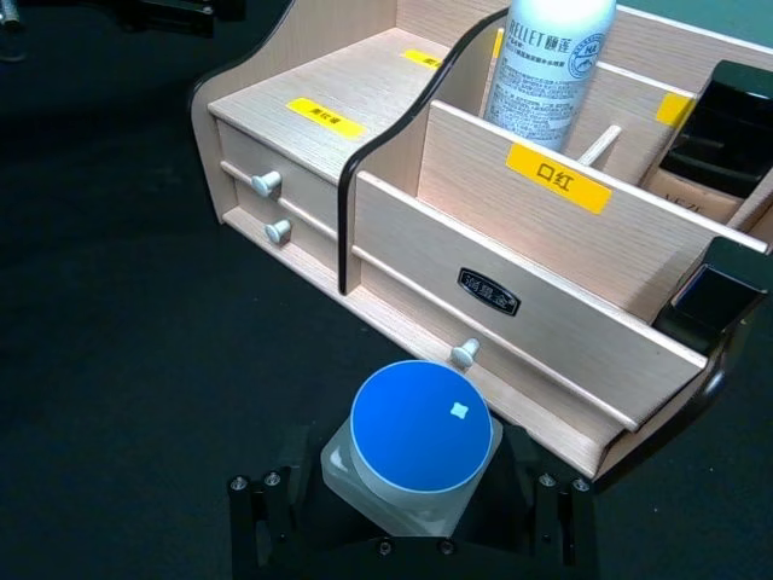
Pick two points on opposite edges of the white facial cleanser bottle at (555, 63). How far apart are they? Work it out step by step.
Actual size ≈ 4.1 cm
Edges: (503, 44), (590, 77)
Size in pixels = sqrt((590 - 503)^2 + (77 - 44)^2) = 93 px
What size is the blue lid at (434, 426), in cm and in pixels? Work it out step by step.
Actual size ≈ 5.2 cm
Edges: (352, 426), (490, 426)
Size in pixels = 490 - 352 = 138 px
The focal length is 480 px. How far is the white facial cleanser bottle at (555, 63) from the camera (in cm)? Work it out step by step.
Depth = focal length * actual size / size in pixels = 480 * 4.1 / 93 = 21.2 cm
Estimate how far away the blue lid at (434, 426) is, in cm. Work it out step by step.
Depth = focal length * actual size / size in pixels = 480 * 5.2 / 138 = 18.1 cm
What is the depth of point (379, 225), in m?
0.229
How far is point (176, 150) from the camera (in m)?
0.374
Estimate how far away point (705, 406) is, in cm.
15.4
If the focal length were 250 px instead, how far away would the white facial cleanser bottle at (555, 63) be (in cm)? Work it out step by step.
Depth = focal length * actual size / size in pixels = 250 * 4.1 / 93 = 11.0 cm
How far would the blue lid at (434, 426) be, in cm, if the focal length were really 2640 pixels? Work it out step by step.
Depth = focal length * actual size / size in pixels = 2640 * 5.2 / 138 = 99.5 cm
